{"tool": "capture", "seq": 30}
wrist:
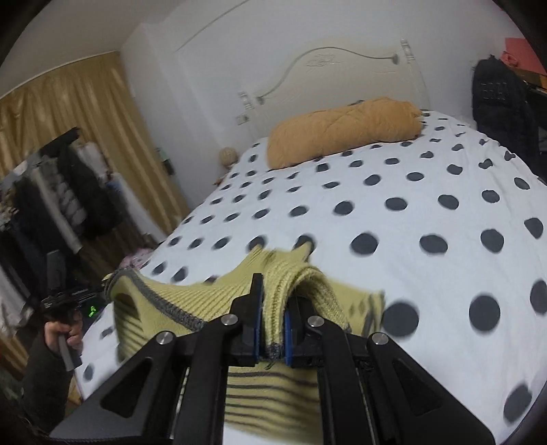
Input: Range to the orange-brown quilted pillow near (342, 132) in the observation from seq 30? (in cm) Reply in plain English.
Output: From the lens, the orange-brown quilted pillow near (342, 132) in the observation from seq 30 is about 85.0 centimeters away.
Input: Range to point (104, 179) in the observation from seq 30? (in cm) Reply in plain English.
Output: The z-distance from the camera to point (104, 179) in the observation from seq 30 is 113.5 centimeters.
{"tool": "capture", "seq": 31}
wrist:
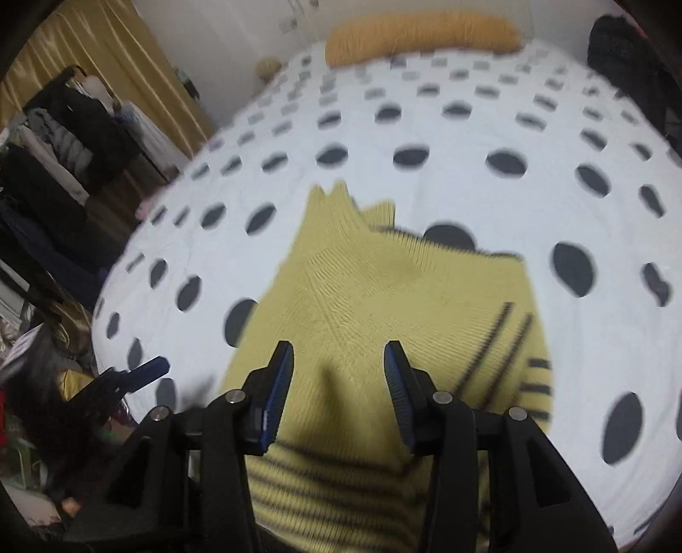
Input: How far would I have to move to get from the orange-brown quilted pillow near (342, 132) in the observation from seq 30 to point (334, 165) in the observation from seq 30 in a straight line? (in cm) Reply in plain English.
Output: As the crow flies, the orange-brown quilted pillow near (342, 132) in the observation from seq 30 to point (334, 165) in the observation from seq 30 is 21.4 centimeters.
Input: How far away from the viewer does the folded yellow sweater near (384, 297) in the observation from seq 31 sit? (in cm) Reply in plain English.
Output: Along the camera's viewing axis, the folded yellow sweater near (384, 297) in the observation from seq 31 is 22.9 centimeters out.
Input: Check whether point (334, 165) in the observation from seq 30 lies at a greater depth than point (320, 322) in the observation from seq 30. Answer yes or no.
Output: Yes
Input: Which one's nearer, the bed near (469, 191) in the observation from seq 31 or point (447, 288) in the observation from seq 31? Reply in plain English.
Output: From the camera's viewpoint, the closer of the bed near (469, 191) in the observation from seq 31 and point (447, 288) in the observation from seq 31 is point (447, 288) in the observation from seq 31.
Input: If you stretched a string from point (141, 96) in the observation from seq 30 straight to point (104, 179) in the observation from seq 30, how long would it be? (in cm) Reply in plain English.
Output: Between point (141, 96) in the observation from seq 30 and point (104, 179) in the observation from seq 30, the distance is 101.7 centimeters.
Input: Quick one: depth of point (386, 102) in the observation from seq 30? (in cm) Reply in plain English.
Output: The distance from the camera to point (386, 102) in the observation from seq 30 is 74.8 centimeters.
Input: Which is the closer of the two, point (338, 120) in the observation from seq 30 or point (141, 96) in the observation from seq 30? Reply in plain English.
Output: Depth-wise, of point (338, 120) in the observation from seq 30 and point (141, 96) in the observation from seq 30, the nearer is point (338, 120) in the observation from seq 30.
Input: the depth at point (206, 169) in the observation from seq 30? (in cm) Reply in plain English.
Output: By my estimate, point (206, 169) in the observation from seq 30 is 197.5 centimeters from the camera.
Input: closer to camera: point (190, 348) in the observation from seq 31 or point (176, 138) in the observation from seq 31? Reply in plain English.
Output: Checking point (190, 348) in the observation from seq 31 against point (176, 138) in the observation from seq 31, the one with less depth is point (190, 348) in the observation from seq 31.
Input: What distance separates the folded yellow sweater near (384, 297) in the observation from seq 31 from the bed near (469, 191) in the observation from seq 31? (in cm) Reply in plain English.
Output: The folded yellow sweater near (384, 297) in the observation from seq 31 and the bed near (469, 191) in the observation from seq 31 sit about 17.2 centimeters from each other.
